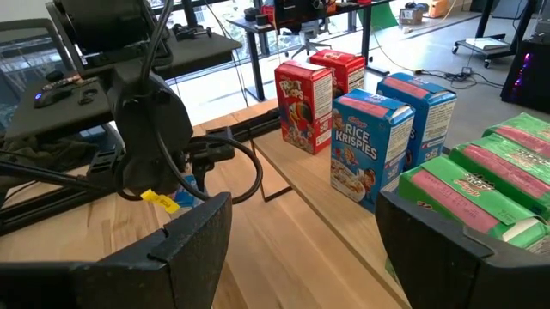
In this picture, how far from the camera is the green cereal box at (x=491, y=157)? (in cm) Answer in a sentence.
Its depth is about 19.3 centimetres.

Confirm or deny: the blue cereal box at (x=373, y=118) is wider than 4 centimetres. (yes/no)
yes

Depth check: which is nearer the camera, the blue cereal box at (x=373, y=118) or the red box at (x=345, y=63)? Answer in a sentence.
The blue cereal box is closer.

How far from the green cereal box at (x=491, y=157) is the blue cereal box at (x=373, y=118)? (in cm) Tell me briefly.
About 9.9 centimetres.

